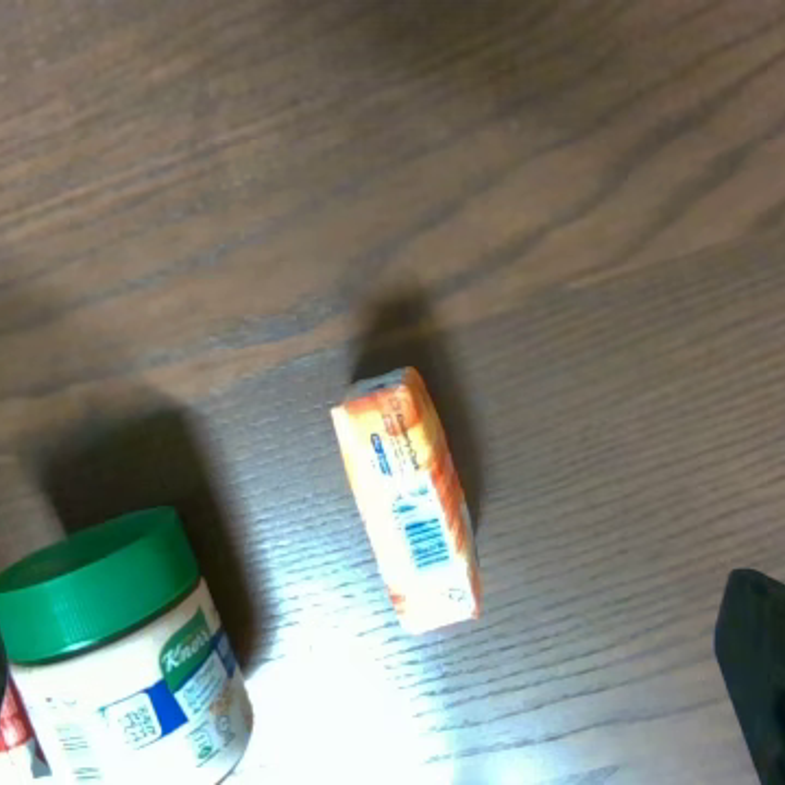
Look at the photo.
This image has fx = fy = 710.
In the wrist view, how should the gripper be shifted to sit in line with the jar? Measure in centimetres.
left 6.5, down 9.0
left or right to line up w/ the orange box at (395, 450)?
right
How far is the jar beyond where the jaws currently end, along the gripper axis? Measure in centimetres.
8.4
how far do the fingers have to go forward to get to the orange box at (395, 450)
Measure in centimetres.
10.8
